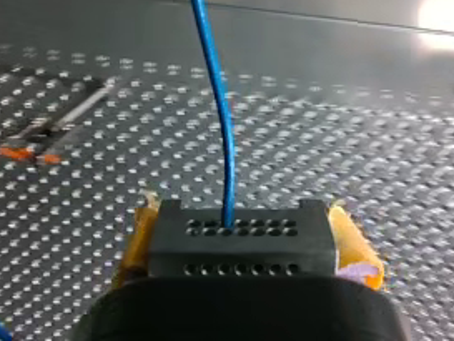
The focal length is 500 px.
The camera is 0.416 meters above the table.
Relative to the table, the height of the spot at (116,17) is 0.000 meters.
